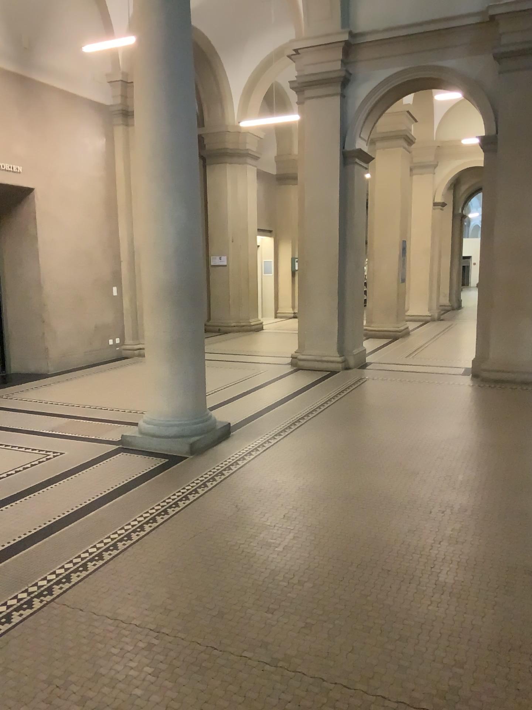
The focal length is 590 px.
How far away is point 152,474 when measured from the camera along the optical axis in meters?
4.42

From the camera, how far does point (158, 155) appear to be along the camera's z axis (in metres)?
4.90

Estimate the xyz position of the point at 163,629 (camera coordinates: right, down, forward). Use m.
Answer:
(-0.44, 1.22, 2.54)

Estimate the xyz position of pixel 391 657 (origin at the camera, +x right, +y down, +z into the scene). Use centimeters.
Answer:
(50, 123, 234)

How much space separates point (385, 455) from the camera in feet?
15.5

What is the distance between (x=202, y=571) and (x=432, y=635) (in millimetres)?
1154

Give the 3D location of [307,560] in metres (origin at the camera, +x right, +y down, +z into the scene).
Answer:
(0.23, 1.12, 3.10)

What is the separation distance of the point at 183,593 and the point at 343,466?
1997 millimetres

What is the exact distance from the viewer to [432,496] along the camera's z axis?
12.8 feet

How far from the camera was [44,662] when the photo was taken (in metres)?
2.33

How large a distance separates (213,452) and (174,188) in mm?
2240

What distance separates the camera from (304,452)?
192 inches

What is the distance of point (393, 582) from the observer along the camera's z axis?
2883 millimetres

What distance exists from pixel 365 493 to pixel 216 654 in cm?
184

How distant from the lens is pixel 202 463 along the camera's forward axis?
15.3 ft

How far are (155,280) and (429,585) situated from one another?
3.19m

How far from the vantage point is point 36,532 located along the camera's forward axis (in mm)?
3445

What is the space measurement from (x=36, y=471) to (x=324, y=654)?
286cm
